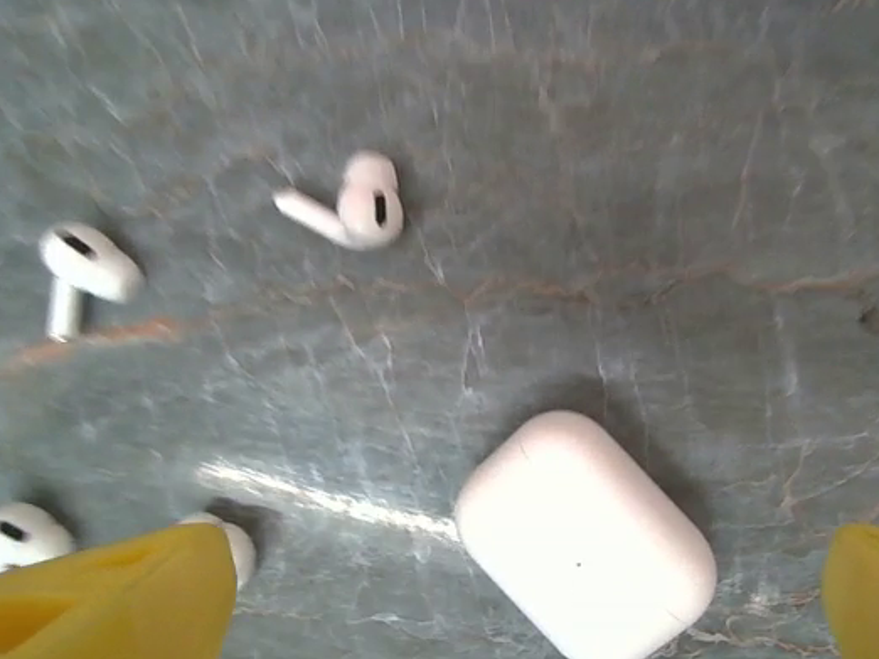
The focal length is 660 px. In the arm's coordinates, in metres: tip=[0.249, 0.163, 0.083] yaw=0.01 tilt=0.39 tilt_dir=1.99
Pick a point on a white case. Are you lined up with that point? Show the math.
White case: pixel (561, 518)
Where the gripper would land: (567, 439)
Gap right in the image ~ 0.000 m
Gap up in the image ~ -0.018 m
Image right, in the arm's axes = (cos(yaw), sin(yaw)) = (cos(0.01), sin(0.01)) = (1.000, 0.010)
Image up, in the arm's axes = (-sin(yaw), cos(yaw)) = (-0.010, 1.000)
Move = gap right * image right + gap up * image up = 0.000 * (1.000, 0.010) + (-0.018) * (-0.010, 1.000) = (0.000, -0.018) m
New position = tip + move = (0.249, 0.163) + (0.000, -0.018) = (0.249, 0.145) m
Distance to move = sqrt(0.000**2 + (-0.018)**2) = 0.018 m
Lined up (within 0.02 m)? 0.018 < 0.02, so yes
